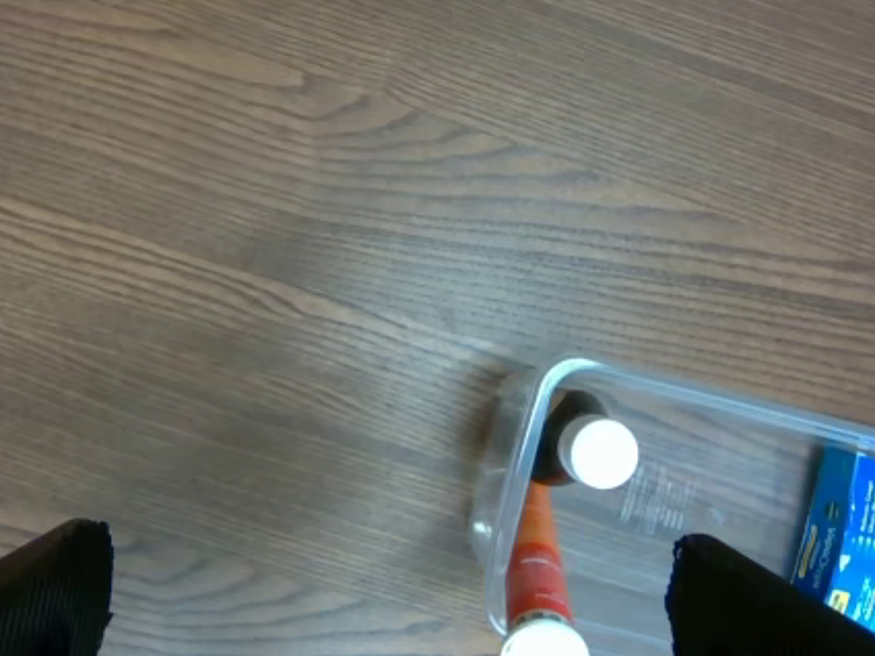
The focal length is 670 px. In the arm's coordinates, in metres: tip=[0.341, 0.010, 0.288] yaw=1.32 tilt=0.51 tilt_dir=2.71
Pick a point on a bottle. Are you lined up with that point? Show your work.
Bottle: at (585, 444)
Going straight down, the gripper lands at: (333, 402)
Error right in the image ≈ 0.104 m
Error up in the image ≈ -0.010 m
Image right, in the arm's axes = (cos(yaw), sin(yaw)) = (cos(1.32), sin(1.32)) = (0.248, 0.969)
Image up, in the arm's axes = (-sin(yaw), cos(yaw)) = (-0.969, 0.248)
Move = error right × image right + error up × image up = 0.104 × (0.248, 0.969) + (-0.010) × (-0.969, 0.248) = (0.035, 0.098) m
Target = tip + move = (0.341, 0.010) + (0.035, 0.098) = (0.376, 0.108) m
Distance to move = √(0.035² + 0.098²) = 0.104 m
Lined up (within 0.02 m)? 0.104 ≥ 0.02, so no
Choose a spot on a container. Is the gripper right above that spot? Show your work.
Container: at (723, 477)
Going straight down, the gripper lands at: (333, 402)
Error right in the image ≈ 0.238 m
Error up in the image ≈ -0.045 m
Image right, in the arm's axes = (cos(yaw), sin(yaw)) = (cos(1.32), sin(1.32)) = (0.248, 0.969)
Image up, in the arm's axes = (-sin(yaw), cos(yaw)) = (-0.969, 0.248)
Move = error right × image right + error up × image up = 0.238 × (0.248, 0.969) + (-0.045) × (-0.969, 0.248) = (0.103, 0.219) m
Target = tip + move = (0.341, 0.010) + (0.103, 0.219) = (0.444, 0.229) m
Distance to move = √(0.103² + 0.219²) = 0.242 m
Lined up (within 0.02 m)? 0.242 ≥ 0.02, so no
